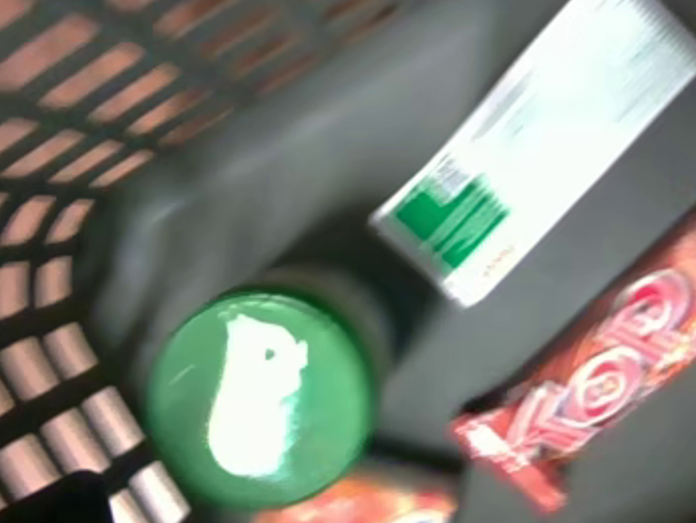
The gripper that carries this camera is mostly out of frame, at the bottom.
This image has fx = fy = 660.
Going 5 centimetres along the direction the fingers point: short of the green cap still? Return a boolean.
True
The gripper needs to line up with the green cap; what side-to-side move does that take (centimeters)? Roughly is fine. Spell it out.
Four centimetres to the left.
